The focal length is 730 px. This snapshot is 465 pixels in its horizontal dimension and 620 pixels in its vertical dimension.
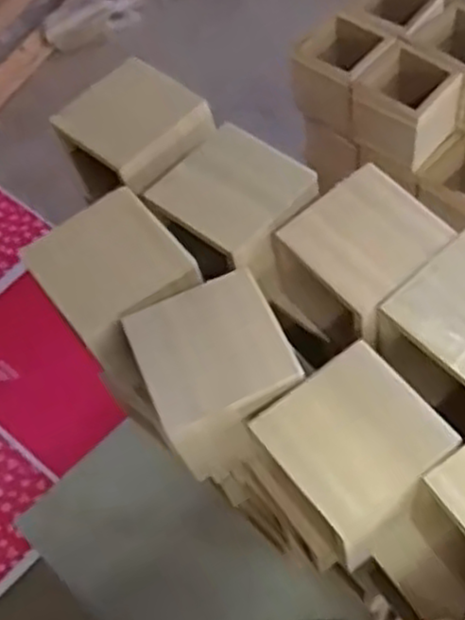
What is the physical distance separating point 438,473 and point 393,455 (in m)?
0.027

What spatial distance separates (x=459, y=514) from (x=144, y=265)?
256 mm

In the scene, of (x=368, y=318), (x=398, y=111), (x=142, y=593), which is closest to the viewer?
(x=368, y=318)

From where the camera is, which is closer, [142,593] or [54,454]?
[142,593]

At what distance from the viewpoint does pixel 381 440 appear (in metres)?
0.416

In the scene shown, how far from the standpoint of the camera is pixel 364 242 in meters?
0.487

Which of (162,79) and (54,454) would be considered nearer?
(162,79)

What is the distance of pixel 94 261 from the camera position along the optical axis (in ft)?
1.645

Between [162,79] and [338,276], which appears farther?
[162,79]

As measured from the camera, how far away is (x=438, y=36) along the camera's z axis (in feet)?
2.860

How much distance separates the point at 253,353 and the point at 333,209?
125 mm

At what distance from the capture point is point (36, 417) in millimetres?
1684

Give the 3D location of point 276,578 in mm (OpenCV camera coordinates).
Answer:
(56, 329, 883)

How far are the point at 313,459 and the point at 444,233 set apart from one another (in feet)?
0.578

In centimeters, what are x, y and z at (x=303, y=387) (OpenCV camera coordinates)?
(4.5, 4.7, 44.1)

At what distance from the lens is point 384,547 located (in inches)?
18.34

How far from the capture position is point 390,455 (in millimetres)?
411

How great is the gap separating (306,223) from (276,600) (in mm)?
546

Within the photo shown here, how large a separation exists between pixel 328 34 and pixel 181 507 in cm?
62.2

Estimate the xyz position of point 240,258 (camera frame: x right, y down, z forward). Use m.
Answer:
(0.007, -0.034, 0.503)

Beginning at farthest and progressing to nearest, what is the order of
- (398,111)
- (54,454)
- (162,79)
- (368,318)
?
(54,454)
(398,111)
(162,79)
(368,318)

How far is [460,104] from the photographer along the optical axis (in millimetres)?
853

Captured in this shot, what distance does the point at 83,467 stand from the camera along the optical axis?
102.0cm
